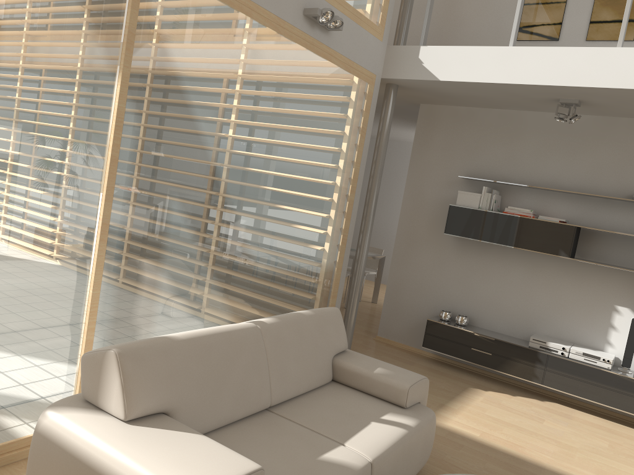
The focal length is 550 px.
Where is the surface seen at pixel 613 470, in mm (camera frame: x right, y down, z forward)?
(2082, 1638, 3858)

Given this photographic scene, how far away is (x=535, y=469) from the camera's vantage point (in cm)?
367

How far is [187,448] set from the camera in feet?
6.64

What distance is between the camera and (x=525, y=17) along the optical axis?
5.47m

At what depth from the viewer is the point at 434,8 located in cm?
599

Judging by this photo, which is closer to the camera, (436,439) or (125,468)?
(125,468)

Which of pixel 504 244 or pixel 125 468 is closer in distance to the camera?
pixel 125 468

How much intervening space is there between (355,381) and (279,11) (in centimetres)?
250

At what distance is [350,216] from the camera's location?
5.12 metres

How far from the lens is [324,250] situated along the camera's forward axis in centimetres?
486

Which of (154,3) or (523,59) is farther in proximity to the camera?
(523,59)

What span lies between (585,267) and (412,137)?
4700 millimetres

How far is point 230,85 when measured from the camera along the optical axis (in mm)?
3495

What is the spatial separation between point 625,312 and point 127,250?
14.3 feet

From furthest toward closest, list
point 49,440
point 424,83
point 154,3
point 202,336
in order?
1. point 424,83
2. point 154,3
3. point 202,336
4. point 49,440

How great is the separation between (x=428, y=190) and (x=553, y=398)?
2.42 meters

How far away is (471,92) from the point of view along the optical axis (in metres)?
5.06

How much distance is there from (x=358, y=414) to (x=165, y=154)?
182 cm

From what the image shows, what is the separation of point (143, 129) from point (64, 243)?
74 centimetres

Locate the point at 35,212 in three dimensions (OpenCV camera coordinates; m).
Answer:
(-1.34, -0.12, 2.61)

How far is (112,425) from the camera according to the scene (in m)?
2.10

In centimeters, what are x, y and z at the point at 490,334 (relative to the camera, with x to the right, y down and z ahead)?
(170, 96, 541)

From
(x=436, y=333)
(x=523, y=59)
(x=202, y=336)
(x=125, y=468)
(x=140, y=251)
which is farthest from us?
(x=436, y=333)
